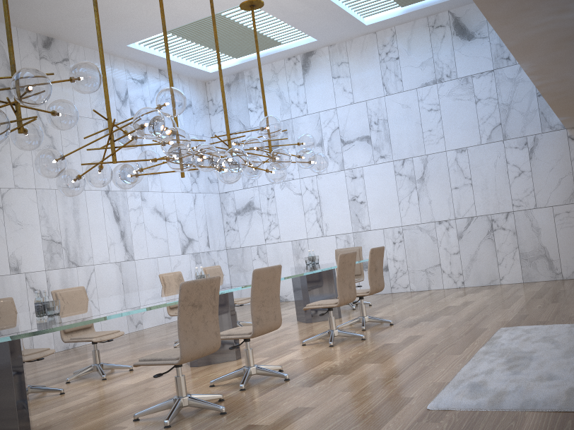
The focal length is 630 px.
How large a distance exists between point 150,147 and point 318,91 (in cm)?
354

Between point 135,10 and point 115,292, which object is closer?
point 135,10

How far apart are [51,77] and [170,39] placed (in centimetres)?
231

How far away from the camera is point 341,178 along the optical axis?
1249cm

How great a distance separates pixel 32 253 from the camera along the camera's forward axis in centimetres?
917

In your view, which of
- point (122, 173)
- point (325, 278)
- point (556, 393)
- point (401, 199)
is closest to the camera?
point (556, 393)

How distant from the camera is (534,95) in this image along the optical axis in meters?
10.8

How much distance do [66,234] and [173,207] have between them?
2841 millimetres

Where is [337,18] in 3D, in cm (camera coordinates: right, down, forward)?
(88, -344, 1112)

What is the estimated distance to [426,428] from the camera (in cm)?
362

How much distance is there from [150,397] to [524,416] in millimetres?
3119

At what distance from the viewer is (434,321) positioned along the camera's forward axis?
7.74 metres

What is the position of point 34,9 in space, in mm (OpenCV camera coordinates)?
(-3630, -2961, 9002)

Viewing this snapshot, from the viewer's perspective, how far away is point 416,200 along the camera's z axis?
11.8 meters

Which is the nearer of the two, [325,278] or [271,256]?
[325,278]

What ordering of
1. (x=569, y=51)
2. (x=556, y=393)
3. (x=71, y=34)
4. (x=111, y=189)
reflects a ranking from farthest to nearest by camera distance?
1. (x=111, y=189)
2. (x=71, y=34)
3. (x=569, y=51)
4. (x=556, y=393)

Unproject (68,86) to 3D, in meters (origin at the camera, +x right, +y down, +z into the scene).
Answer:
(-3.61, -2.13, 10.32)

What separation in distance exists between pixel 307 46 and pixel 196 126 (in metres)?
2.90

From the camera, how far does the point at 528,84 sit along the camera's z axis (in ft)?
35.7

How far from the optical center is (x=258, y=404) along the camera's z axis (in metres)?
4.64

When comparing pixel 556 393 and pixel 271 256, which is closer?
pixel 556 393

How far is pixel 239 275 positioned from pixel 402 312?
7.93ft

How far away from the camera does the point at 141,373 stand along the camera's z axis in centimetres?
662
